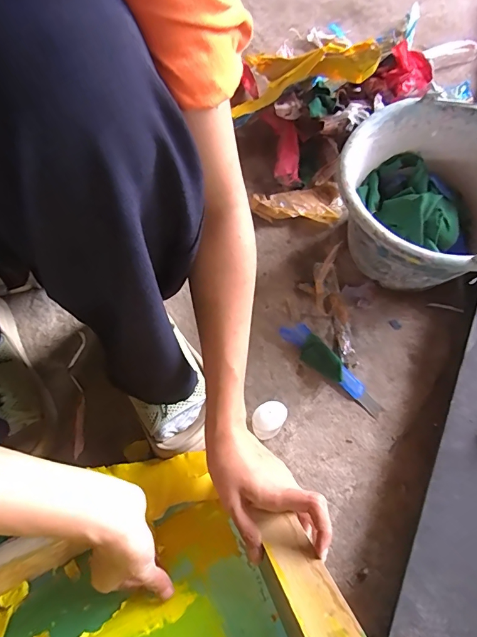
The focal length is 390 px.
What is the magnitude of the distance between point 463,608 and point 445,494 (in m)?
0.103

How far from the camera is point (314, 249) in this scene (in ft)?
1.970

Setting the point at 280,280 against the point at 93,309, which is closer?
the point at 93,309

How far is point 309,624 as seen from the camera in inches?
10.82

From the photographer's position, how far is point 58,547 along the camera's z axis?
0.416 metres

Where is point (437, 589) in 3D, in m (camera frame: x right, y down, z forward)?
(0.198, 0.270, 0.391)

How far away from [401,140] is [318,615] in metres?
0.551

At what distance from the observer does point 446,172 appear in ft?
1.832

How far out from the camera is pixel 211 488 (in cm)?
41.5

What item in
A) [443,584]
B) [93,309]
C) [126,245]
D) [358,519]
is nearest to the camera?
[126,245]

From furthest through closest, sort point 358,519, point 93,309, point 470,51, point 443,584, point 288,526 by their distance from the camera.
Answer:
point 470,51 → point 358,519 → point 443,584 → point 288,526 → point 93,309

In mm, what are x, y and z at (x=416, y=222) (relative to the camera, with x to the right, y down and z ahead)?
(236, -128, 521)

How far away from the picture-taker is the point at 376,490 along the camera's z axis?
1.577 ft

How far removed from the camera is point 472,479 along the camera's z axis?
0.431m

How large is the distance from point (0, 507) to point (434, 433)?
1.527ft

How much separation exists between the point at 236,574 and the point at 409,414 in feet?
0.967

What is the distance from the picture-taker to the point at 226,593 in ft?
1.141

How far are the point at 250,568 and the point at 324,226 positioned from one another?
0.466 metres

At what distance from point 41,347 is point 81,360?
63 millimetres

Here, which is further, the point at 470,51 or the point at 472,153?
the point at 470,51

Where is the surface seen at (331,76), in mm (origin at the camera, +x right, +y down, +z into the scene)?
(140, -366, 595)

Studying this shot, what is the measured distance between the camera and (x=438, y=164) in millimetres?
561

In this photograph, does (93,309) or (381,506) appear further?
(381,506)
